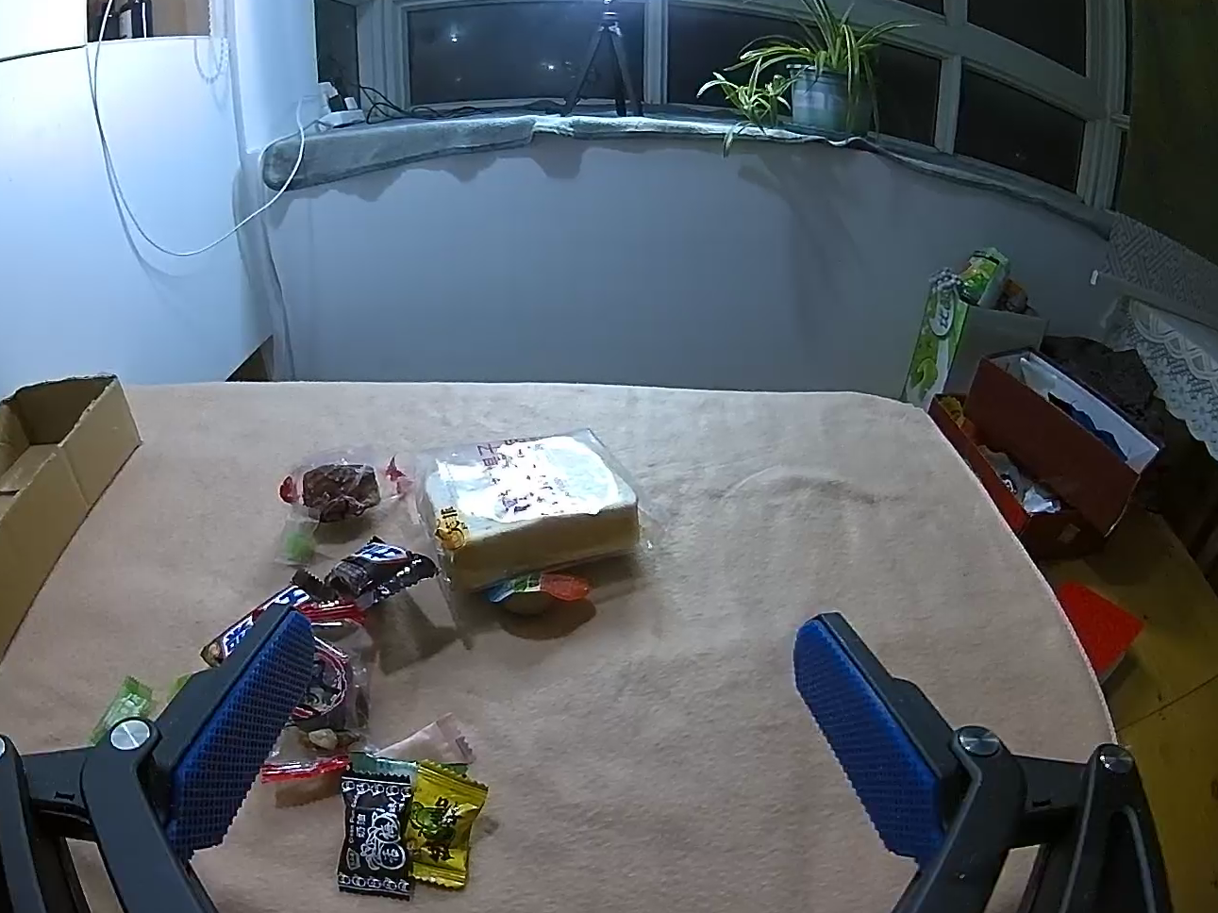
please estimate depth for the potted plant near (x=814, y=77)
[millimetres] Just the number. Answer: 664
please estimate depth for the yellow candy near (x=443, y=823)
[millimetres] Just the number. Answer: 181
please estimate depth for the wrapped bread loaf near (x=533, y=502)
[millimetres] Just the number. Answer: 291
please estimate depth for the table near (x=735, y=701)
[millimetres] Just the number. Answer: 233
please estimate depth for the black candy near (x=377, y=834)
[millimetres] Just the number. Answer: 174
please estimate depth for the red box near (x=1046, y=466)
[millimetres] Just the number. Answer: 572
